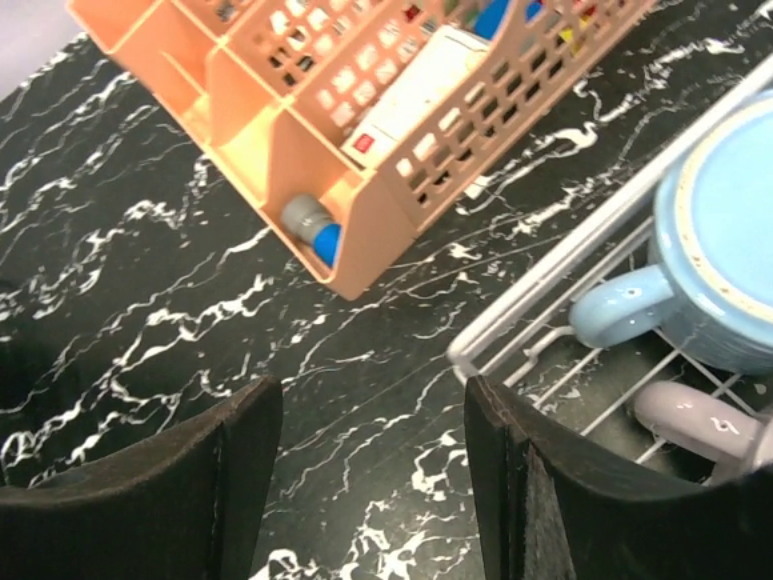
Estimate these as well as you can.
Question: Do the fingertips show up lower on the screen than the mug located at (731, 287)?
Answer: Yes.

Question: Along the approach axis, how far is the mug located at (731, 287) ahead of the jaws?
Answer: Looking down the gripper's axis, the fingertips are behind the mug located at (731, 287) by 4.1 cm.

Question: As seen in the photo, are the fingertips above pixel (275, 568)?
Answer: Yes.

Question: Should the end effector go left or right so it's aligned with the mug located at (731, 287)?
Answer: With respect to the fingers, the mug located at (731, 287) is located on the right.

